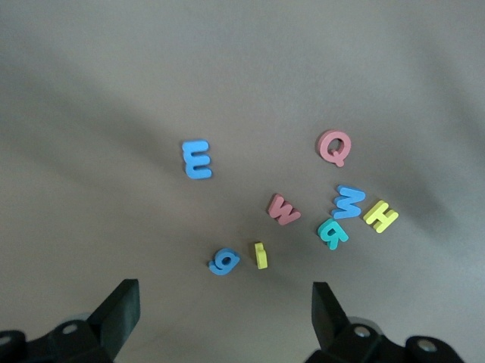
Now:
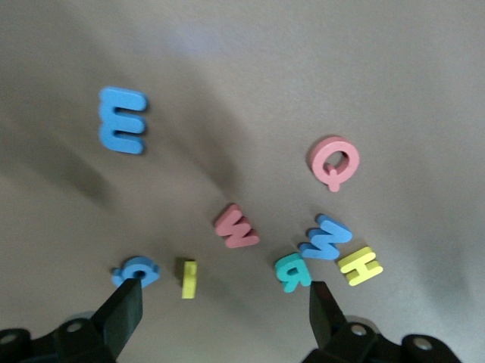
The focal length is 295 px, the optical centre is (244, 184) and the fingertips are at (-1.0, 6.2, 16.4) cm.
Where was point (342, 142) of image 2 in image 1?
[334, 132]
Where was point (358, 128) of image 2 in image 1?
[342, 120]
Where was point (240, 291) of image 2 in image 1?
[298, 257]
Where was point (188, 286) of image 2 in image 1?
[262, 258]
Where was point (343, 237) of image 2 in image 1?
[359, 196]
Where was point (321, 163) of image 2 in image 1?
[326, 150]
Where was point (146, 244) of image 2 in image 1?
[226, 238]
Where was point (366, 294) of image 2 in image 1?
[394, 238]
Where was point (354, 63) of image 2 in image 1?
[326, 83]
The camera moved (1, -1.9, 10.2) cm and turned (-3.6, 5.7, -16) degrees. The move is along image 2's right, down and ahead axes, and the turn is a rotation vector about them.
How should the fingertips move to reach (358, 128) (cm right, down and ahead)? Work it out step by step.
Match in image 1: (342, 120)
Lens distortion: small
Corrected for the turn = (342, 120) rotated by (3.6, -5.7, 16) degrees = (328, 128)
Shift in x = 328 - 358 = -30 px
Pixels from centre = 328 - 244 = 84 px
Depth = (focal length * move right - pixels from centre * move ahead) / shift = (295 * 1 - 84 * 10.2) / (-30) = (295 - 856.8) / (-30) = -561.8 / (-30) = 18.7 cm
Right of the camera = (x - centre x) * depth / focal length = (358 - 244) * 18.7 / 295 = 7.2 cm
Down from the camera = (y - centre y) * depth / focal length = (128 - 184) * 18.7 / 295 = -3.5 cm
From the fingertips = (right, down, depth) - fingertips = (7.2, -3.5, 18.7) - (-1.0, 6.2, 16.4) = (8.2, -9.7, 2.3) cm
Would closing now pinch that exact spot? no
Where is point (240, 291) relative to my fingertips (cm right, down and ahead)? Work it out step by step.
Match in image 1: (298, 257)
Lens distortion: small
Corrected for the turn = (298, 257) rotated by (3.6, -5.7, 16) degrees = (249, 245)
Shift in y = 245 - 291 = -46 px
Pixels from centre = 245 - 184 = 61 px
Depth = (focal length * move down - pixels from centre * move ahead) / shift = (295 * (-1.9) - 61 * 10.2) / (-46) = (-560.5 - 622.2) / (-46) = -1182.7 / (-46) = 25.7 cm
Right of the camera = (x - centre x) * depth / focal length = (240 - 244) * 25.7 / 295 = -0.3 cm
Down from the camera = (y - centre y) * depth / focal length = (291 - 184) * 25.7 / 295 = 9.3 cm
From the fingertips = (right, down, depth) - fingertips = (-0.3, 9.3, 25.7) - (-1.0, 6.2, 16.4) = (0.7, 3.1, 9.3) cm
Would closing now pinch that exact spot? no
